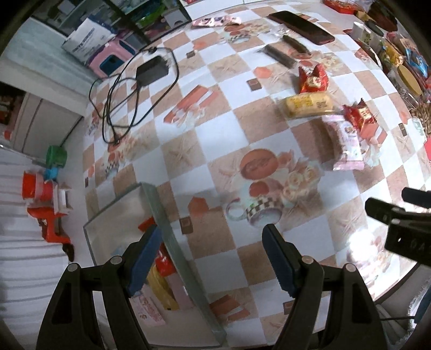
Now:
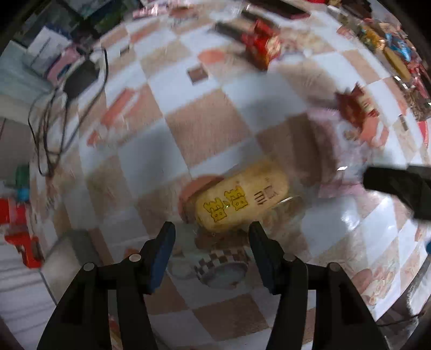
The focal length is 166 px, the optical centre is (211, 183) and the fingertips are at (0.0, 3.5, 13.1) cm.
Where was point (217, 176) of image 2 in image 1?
[268, 151]
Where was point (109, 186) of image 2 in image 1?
[185, 152]
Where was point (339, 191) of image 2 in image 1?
[343, 166]
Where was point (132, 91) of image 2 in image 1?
[206, 89]
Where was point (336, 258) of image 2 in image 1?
[342, 216]
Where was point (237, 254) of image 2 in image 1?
[276, 201]
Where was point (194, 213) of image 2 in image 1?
[251, 173]
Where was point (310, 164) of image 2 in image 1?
[326, 148]
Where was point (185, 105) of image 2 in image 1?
[247, 105]
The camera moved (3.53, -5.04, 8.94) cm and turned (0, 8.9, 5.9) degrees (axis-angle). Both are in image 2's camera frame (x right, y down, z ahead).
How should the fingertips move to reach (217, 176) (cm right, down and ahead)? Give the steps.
In image 1: (268, 151)
Lens distortion: too large to triangulate
Depth by eye ≈ 15.7 cm
Right of the camera = (x - centre x) * depth / focal length = (217 - 211) * 15.7 / 166 = 0.6 cm
Down from the camera = (y - centre y) * depth / focal length = (176 - 183) * 15.7 / 166 = -0.7 cm
Offset = (right, down, depth) - fingertips = (0.6, -0.7, 15.7) - (0.0, 3.5, 13.1) = (0.6, -4.2, 2.6) cm
Would the fingertips close on that exact spot? no
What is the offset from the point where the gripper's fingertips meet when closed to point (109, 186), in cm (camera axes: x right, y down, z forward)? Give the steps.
In image 1: (185, 152)
Lens distortion: too large to triangulate
Depth by eye ≈ 17.9 cm
Right of the camera ≈ -12.7 cm
Down from the camera ≈ 0.3 cm
Offset = (right, down, depth) - fingertips = (-12.7, 0.3, 17.9) - (0.0, 3.5, 13.1) = (-12.7, -3.2, 4.8) cm
Would the fingertips close on that exact spot? no
